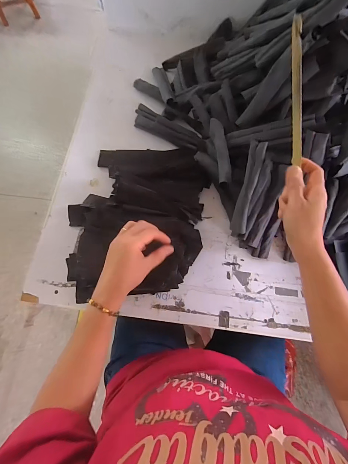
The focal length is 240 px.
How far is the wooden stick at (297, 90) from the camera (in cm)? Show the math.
Edge pixels: (296, 13), (296, 165)
Actual size ≈ 21.9 cm
Size in the image = 165 − 13 = 152 px
Depth = focal length × actual size / size in the image = 240 × 21.9 / 152 = 34.6 cm
